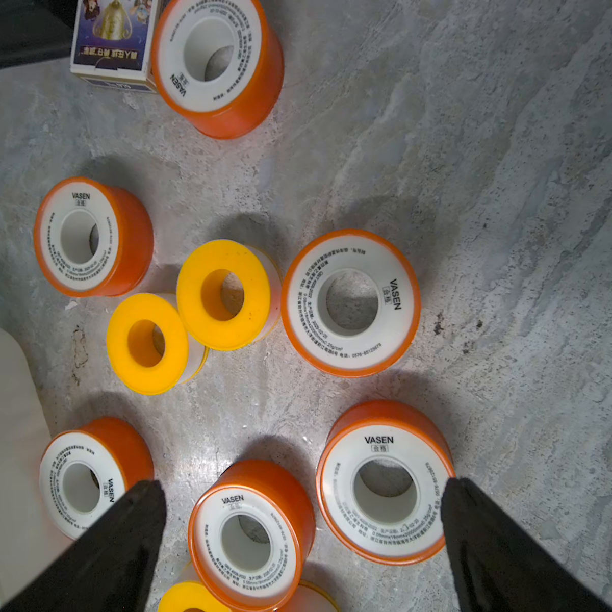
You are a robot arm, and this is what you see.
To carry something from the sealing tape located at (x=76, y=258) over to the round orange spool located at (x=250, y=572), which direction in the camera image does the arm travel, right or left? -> right
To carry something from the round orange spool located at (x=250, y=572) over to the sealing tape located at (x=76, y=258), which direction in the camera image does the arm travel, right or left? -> left
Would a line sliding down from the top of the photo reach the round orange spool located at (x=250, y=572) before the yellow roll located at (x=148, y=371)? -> no
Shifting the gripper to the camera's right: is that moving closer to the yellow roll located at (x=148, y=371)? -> no
